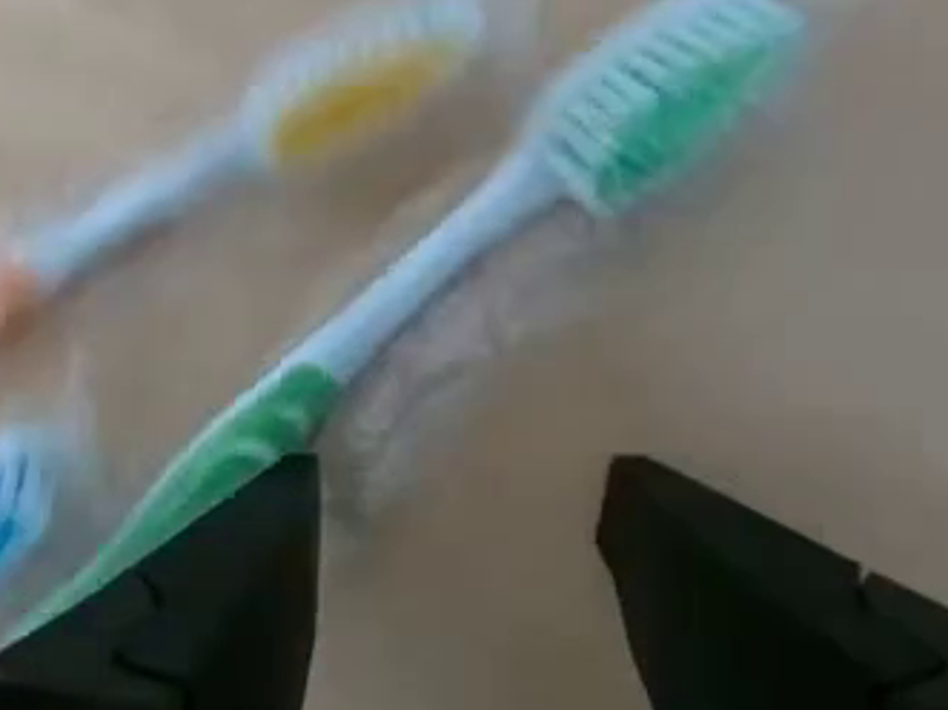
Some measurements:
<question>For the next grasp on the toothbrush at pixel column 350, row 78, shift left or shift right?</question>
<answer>left</answer>
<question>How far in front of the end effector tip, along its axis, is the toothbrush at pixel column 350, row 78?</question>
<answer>3.1 cm</answer>
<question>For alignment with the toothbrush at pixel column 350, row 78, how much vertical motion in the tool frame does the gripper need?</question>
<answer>4.4 cm up</answer>
